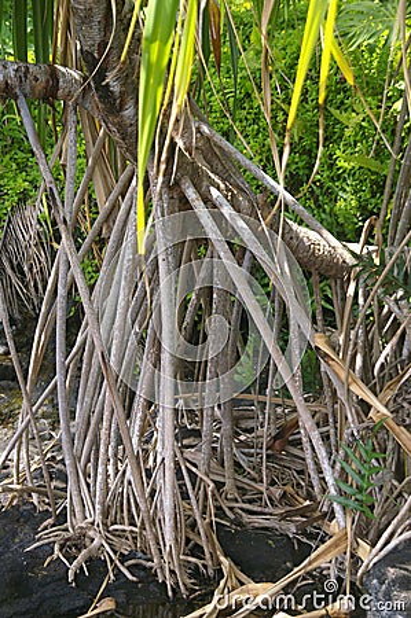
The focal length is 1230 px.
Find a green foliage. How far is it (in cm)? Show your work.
Position in the image: (360, 475)
Edge pixels: (355, 511), (377, 423)
Apparent size = sqrt((377 - 355)^2 + (511 - 423)^2) = 91 px
Actual size: about 34.4 cm
Depth = focal length * actual size / apparent size = 1230 * 34.4 / 91 = 465.0 cm
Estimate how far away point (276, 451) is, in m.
6.21
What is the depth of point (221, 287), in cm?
561.8
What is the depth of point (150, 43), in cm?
286.1
